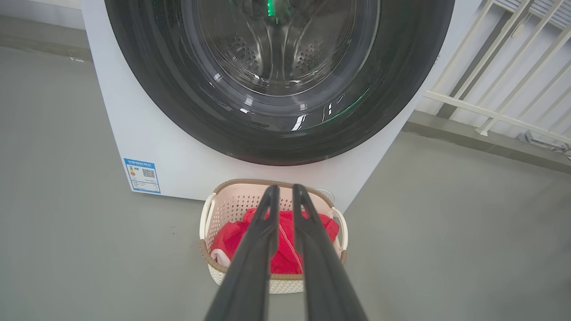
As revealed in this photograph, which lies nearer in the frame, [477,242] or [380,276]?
[380,276]

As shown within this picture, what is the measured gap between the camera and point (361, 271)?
0.601 metres

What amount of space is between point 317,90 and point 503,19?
60.00 inches

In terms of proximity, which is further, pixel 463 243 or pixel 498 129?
pixel 498 129

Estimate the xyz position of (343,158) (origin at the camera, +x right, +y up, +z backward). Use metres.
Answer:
(0.133, 0.027, -0.501)

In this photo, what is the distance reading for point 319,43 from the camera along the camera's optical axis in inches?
15.71

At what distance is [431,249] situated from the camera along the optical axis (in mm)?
749

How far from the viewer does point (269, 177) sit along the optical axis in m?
0.558

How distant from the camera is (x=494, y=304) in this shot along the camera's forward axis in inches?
25.59

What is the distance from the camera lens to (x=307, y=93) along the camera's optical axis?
0.447 metres

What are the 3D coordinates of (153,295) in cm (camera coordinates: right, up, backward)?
(-27.0, -25.5, -42.0)

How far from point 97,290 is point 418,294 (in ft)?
2.573

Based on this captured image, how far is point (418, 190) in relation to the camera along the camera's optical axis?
1006 mm

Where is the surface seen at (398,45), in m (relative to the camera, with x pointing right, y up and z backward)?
(0.188, 0.211, -0.355)

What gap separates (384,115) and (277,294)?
0.450m

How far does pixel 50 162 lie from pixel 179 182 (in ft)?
1.213

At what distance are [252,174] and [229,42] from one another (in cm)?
30.0

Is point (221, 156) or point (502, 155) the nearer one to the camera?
point (221, 156)

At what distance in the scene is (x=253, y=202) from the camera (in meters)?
0.559

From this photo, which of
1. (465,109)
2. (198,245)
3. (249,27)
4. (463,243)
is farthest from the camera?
(465,109)

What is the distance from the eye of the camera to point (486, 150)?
1502mm

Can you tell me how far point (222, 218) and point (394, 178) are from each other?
2.757ft

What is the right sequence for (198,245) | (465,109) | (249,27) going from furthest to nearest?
(465,109), (198,245), (249,27)
